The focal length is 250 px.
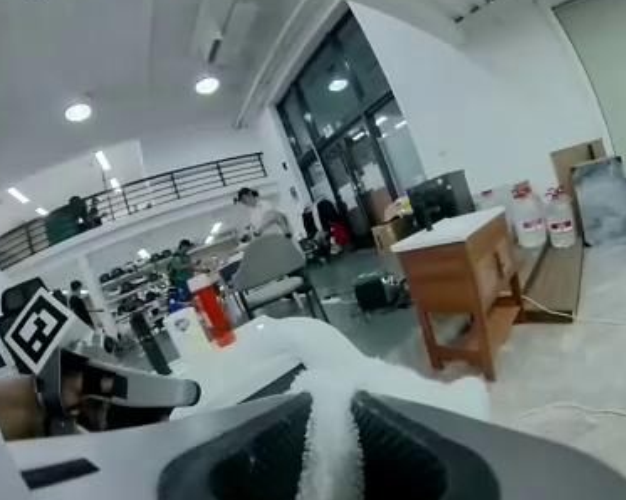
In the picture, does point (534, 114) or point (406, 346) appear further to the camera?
point (534, 114)

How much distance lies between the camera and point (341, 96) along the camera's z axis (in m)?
4.907

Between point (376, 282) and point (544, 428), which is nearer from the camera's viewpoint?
point (544, 428)

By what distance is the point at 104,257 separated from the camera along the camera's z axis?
5.082 metres

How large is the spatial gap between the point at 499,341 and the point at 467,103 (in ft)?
10.206

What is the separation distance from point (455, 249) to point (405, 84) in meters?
3.556

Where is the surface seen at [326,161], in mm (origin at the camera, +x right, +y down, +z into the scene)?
(302, -2106, 5898)

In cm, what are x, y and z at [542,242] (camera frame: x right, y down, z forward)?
(216.0, -11.0, 185.3)

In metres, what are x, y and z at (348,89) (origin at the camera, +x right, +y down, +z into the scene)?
(0.667, -3.281, 4.704)

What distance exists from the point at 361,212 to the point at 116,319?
5982mm

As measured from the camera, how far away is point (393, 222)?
3873mm

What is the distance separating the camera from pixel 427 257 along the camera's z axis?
1123 millimetres

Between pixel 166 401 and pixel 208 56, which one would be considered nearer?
pixel 166 401

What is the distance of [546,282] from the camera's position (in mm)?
1401

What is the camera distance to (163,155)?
5.979m

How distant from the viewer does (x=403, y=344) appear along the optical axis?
1221 millimetres

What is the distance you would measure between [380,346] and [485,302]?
59.9cm

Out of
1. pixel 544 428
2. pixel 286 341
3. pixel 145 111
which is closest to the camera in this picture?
pixel 286 341

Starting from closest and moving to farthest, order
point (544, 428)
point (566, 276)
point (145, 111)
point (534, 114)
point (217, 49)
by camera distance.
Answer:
point (544, 428)
point (566, 276)
point (534, 114)
point (217, 49)
point (145, 111)

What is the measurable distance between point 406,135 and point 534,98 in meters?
2.159

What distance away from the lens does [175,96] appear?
5.447 m

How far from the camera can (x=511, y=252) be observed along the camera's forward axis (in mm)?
1196

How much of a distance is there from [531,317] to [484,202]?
1.653 metres
